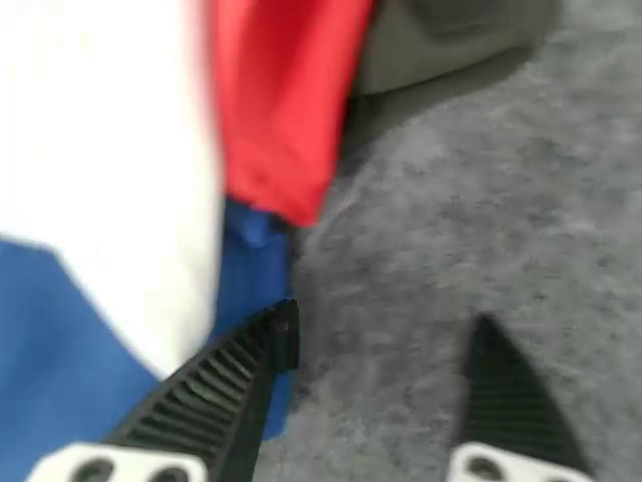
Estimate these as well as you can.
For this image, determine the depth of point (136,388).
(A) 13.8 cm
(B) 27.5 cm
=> A
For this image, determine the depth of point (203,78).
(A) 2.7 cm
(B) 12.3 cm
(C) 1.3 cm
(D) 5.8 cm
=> B
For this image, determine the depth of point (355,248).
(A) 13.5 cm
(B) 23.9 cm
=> A
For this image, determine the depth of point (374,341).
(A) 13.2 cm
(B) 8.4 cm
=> A
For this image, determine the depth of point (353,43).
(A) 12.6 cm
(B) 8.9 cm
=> A
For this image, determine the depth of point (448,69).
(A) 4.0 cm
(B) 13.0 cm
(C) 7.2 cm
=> B
